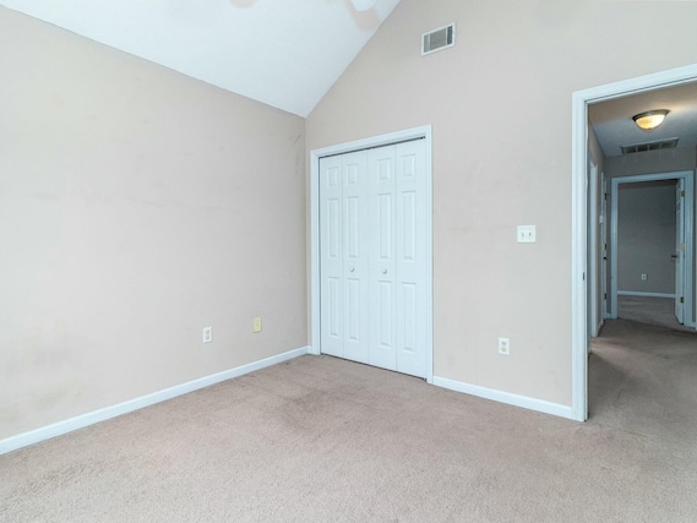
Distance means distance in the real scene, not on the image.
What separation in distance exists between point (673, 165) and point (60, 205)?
23.2 ft

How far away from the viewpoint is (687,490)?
1.78 metres

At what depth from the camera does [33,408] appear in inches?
88.7

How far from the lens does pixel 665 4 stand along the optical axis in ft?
7.16

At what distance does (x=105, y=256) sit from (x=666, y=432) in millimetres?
3610

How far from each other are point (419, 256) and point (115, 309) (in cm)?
226

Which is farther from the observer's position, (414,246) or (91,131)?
(414,246)

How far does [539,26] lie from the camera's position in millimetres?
2598

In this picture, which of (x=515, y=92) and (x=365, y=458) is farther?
(x=515, y=92)

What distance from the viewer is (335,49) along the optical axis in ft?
11.1

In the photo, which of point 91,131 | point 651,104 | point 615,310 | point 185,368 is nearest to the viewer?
point 91,131

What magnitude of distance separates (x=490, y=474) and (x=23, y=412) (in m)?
2.57

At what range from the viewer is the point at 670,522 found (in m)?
1.58

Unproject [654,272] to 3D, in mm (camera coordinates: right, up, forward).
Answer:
(6134, -218, 7951)

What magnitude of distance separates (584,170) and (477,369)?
5.03 feet

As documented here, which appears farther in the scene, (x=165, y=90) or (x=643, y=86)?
(x=165, y=90)

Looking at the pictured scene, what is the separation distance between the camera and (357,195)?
3.67 m

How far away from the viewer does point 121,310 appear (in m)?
2.63

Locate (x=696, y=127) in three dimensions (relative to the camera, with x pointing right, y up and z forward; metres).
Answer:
(3.96, 1.52, 4.52)

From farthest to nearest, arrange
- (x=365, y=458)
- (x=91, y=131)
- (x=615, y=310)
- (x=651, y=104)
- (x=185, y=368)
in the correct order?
1. (x=615, y=310)
2. (x=651, y=104)
3. (x=185, y=368)
4. (x=91, y=131)
5. (x=365, y=458)

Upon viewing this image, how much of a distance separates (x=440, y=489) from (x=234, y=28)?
3.13m

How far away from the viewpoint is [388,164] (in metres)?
3.43

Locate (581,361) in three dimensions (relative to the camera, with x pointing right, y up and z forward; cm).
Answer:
(147, -64, 251)
